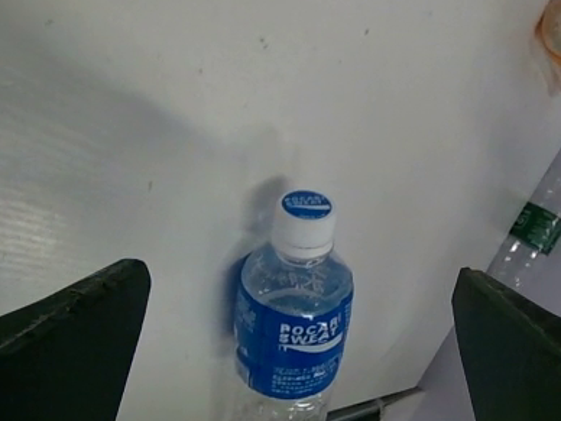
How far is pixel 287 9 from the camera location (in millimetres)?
245

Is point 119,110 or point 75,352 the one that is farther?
point 119,110

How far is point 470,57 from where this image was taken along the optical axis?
0.408m

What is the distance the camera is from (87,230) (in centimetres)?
22.4

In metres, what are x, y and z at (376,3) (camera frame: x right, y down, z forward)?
(0.050, -0.107, 0.290)

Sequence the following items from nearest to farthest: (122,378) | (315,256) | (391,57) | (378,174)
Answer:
(122,378) < (315,256) < (391,57) < (378,174)

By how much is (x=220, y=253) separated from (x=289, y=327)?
5.2 centimetres

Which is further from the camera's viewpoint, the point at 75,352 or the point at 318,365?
the point at 318,365

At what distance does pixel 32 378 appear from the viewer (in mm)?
95

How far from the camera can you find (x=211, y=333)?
32.8cm

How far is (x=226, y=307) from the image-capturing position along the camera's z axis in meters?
0.326

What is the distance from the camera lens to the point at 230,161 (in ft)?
0.873

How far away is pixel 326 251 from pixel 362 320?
24.2cm

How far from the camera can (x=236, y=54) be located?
236 millimetres

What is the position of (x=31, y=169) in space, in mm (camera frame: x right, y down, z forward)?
(-82, -13, 193)

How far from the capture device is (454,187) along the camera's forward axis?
526mm

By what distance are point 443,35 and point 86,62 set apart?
0.250 m

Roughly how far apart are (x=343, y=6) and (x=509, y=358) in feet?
0.693

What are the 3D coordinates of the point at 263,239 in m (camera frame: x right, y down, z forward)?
(-0.009, 0.016, 0.320)

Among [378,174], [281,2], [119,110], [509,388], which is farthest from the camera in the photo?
[378,174]

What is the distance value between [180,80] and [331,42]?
0.303ft

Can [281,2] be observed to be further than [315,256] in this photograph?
No

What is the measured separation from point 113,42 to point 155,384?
0.191 m
